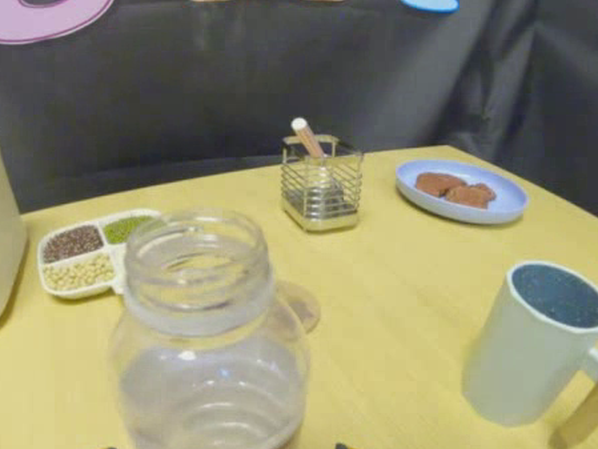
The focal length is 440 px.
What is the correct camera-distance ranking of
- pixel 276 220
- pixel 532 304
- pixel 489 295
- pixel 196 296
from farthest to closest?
pixel 276 220
pixel 489 295
pixel 532 304
pixel 196 296

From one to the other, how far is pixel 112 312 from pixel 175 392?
0.274 meters

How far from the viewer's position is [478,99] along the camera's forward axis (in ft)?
3.224

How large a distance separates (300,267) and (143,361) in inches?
13.11

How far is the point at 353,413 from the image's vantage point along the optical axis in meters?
0.263

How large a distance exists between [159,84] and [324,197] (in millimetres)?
410

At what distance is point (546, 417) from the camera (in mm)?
257

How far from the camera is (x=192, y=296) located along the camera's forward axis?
0.314ft

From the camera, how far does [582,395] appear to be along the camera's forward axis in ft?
0.903

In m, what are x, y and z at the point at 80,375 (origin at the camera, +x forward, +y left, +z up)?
(0.272, 0.159, -0.123)

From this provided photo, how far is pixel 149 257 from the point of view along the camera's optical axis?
10.4 centimetres

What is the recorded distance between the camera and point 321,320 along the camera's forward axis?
354mm

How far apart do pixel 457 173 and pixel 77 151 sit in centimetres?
62.8

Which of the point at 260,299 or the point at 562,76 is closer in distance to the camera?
the point at 260,299

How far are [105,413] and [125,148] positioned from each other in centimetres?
58.0

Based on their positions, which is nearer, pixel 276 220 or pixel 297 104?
pixel 276 220

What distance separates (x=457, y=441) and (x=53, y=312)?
0.347 metres

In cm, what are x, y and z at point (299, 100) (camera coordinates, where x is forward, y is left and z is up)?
(82.0, -0.6, 27.7)

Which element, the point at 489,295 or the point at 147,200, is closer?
the point at 489,295

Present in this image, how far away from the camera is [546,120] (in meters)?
1.071

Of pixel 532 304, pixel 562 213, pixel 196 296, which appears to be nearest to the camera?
pixel 196 296

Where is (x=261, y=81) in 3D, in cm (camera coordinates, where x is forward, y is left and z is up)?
(77.1, 6.0, 30.5)

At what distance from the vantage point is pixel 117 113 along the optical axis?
0.679 meters
